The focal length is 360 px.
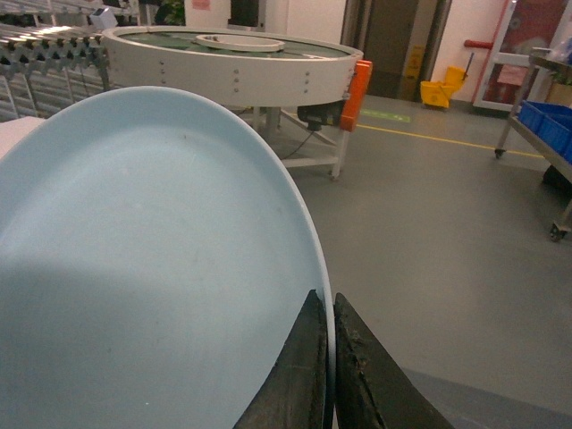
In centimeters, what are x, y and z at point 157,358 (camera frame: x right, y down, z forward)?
(-4.5, 4.6, 12.1)

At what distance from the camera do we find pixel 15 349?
13.7 centimetres

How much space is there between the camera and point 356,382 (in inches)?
2.75

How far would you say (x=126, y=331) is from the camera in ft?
0.420

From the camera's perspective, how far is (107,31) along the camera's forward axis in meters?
2.012

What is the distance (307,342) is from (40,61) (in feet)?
8.006

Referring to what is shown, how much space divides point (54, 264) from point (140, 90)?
0.260ft

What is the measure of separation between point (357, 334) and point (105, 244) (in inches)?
4.33

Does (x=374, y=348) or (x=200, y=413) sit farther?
(x=200, y=413)

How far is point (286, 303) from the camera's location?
0.331ft

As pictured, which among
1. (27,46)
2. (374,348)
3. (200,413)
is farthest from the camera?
(27,46)

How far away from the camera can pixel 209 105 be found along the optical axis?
0.122m

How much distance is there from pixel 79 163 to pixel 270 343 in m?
0.113

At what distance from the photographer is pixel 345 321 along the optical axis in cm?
8.3

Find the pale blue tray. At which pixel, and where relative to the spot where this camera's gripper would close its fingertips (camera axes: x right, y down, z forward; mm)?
(151,267), offset (-61, -6, 31)

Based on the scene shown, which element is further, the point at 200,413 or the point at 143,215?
the point at 143,215

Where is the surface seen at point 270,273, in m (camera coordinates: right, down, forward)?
(-0.007, 0.017, 0.116)

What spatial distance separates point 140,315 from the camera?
0.128 meters
